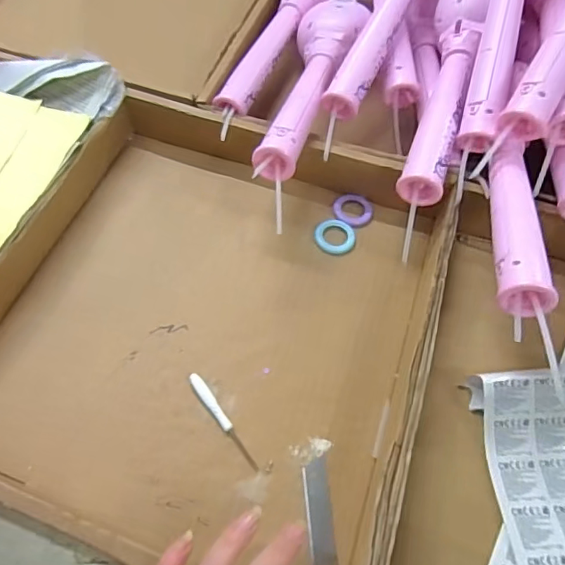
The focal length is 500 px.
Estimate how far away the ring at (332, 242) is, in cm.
47.8
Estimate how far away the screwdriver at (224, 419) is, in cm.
39.0
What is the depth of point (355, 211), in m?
0.492
